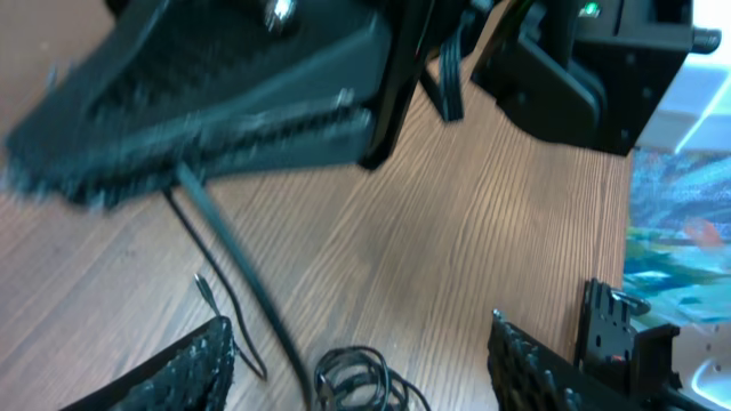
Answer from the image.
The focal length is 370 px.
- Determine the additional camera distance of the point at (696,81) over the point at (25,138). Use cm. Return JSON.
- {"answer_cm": 5.7}
